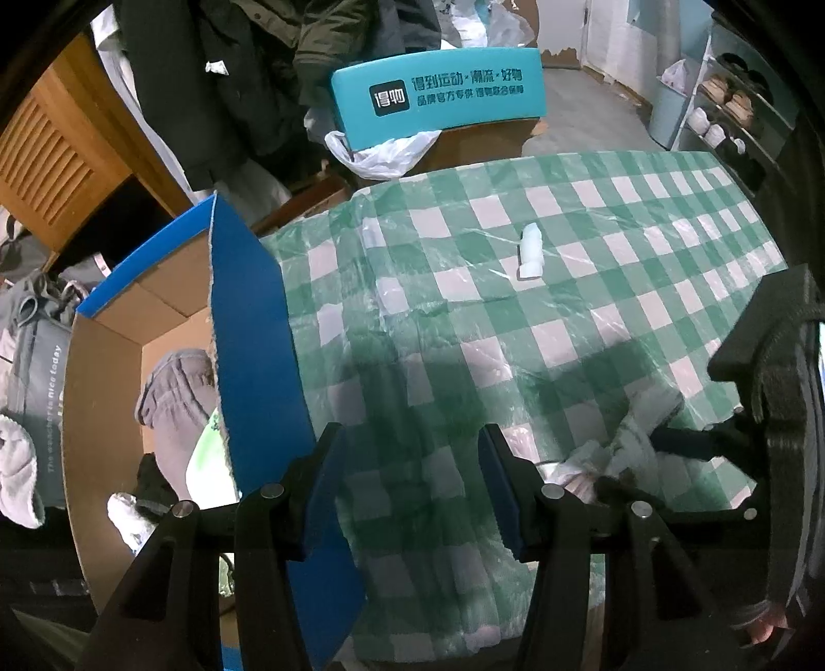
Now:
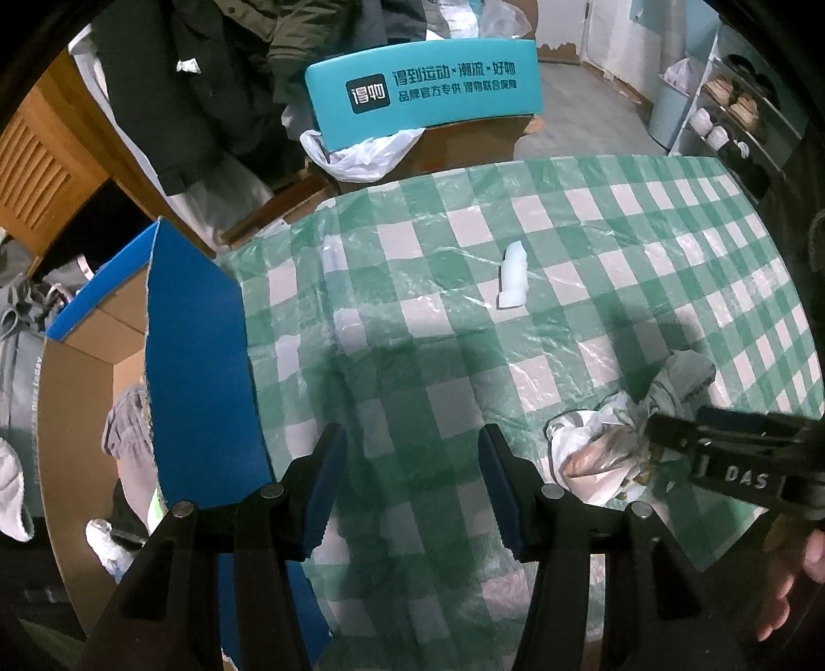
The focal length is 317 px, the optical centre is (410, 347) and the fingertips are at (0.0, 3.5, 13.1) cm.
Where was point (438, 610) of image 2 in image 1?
[478, 557]
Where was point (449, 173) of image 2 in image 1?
[469, 167]
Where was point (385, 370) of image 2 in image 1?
[423, 329]
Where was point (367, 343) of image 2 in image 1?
[408, 305]
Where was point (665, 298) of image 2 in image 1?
[665, 274]
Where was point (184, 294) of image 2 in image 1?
[239, 261]
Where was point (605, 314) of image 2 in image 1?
[612, 286]
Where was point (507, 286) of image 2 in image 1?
[525, 260]
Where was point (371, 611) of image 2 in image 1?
[410, 565]
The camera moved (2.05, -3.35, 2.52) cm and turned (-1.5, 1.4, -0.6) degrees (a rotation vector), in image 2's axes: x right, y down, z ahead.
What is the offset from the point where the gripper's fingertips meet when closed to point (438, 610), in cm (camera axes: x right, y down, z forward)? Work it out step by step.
Match in image 1: (478, 557)
Lens distortion: too large to triangulate
Depth ≈ 14.7 cm
Right of the camera ≈ 1.7 cm
Down from the camera ≈ 16.5 cm
Offset = (right, down, depth) - fingertips = (1.7, 16.5, 14.7) - (0.0, 3.5, 13.1) = (1.7, 13.0, 1.6) cm
Between the fingers? no
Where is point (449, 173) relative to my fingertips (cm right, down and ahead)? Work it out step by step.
Match in image 1: (469, 167)
Lens distortion: too large to triangulate
Depth ≈ 24.7 cm
Right of the camera ≈ 3.4 cm
Down from the camera ≈ -15.3 cm
Offset = (right, down, depth) - fingertips = (3.4, -15.3, 24.7) - (0.0, 3.5, 13.1) = (3.4, -18.8, 11.6) cm
Between the fingers? no
